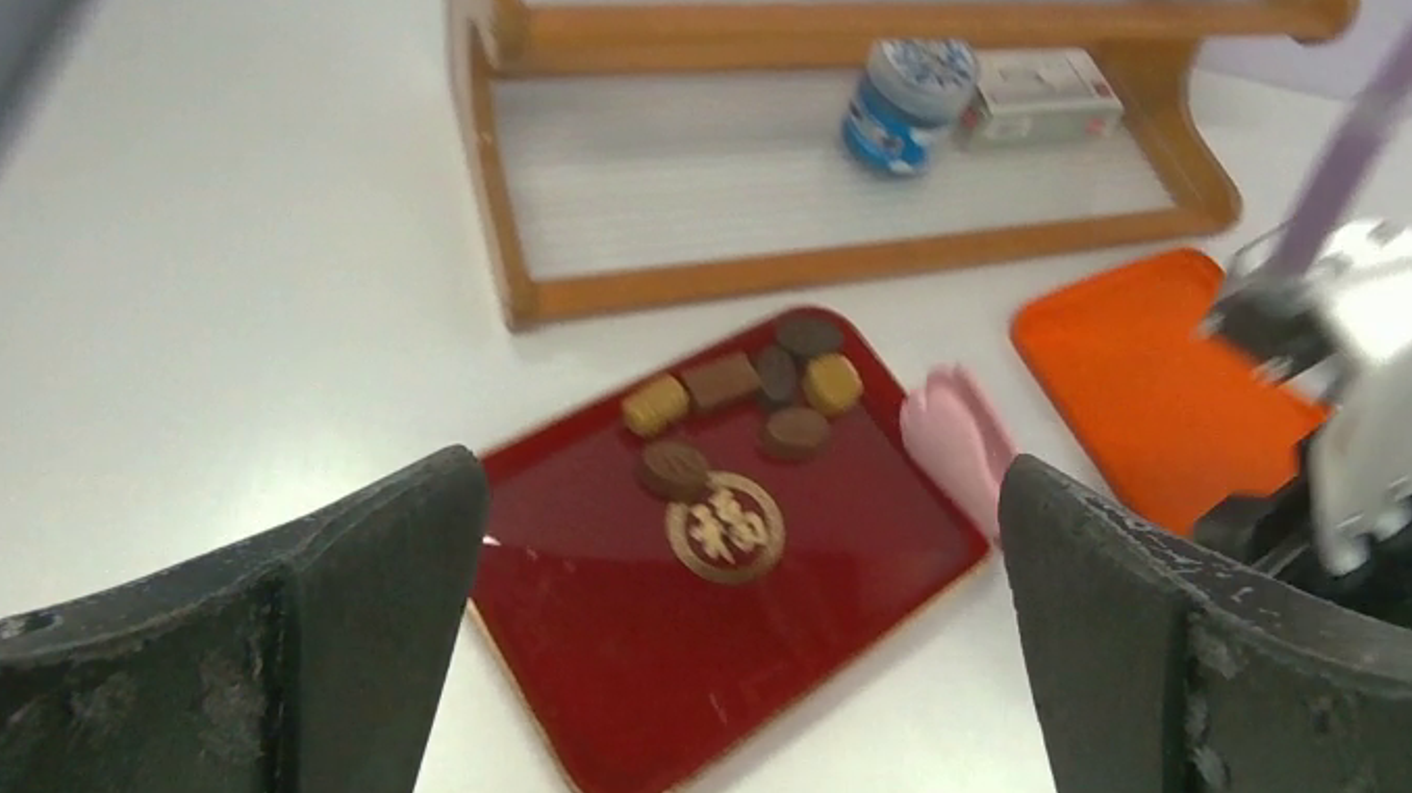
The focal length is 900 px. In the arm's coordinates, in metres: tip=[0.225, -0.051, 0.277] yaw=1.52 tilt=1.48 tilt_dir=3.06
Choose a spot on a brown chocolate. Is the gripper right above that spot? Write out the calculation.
Brown chocolate: pixel (669, 469)
Where the gripper would land: (581, 751)
Offset right in the image: about 0.025 m
Offset up in the image: about 0.123 m
Image right, in the arm's axes = (cos(yaw), sin(yaw)) = (cos(1.52), sin(1.52)) = (0.051, 0.999)
Image up, in the arm's axes = (-sin(yaw), cos(yaw)) = (-0.999, 0.051)
Move = offset right * image right + offset up * image up = 0.025 * (0.051, 0.999) + 0.123 * (-0.999, 0.051) = (-0.122, 0.031) m
New position = tip + move = (0.225, -0.051) + (-0.122, 0.031) = (0.103, -0.020) m
Length of the move = sqrt((-0.122)^2 + 0.031^2) = 0.126 m
Lined up (within 0.02 m)? 0.126 >= 0.02, so no
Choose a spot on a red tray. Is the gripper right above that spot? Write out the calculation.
Red tray: pixel (657, 656)
Where the gripper would land: (581, 751)
Offset right in the image: about 0.028 m
Offset up in the image: about 0.040 m
Image right, in the arm's axes = (cos(yaw), sin(yaw)) = (cos(1.52), sin(1.52)) = (0.051, 0.999)
Image up, in the arm's axes = (-sin(yaw), cos(yaw)) = (-0.999, 0.051)
Move = offset right * image right + offset up * image up = 0.028 * (0.051, 0.999) + 0.040 * (-0.999, 0.051) = (-0.039, 0.030) m
New position = tip + move = (0.225, -0.051) + (-0.039, 0.030) = (0.186, -0.021) m
Length of the move = sqrt((-0.039)^2 + 0.030^2) = 0.049 m
Lined up (within 0.02 m)? 0.049 >= 0.02, so no
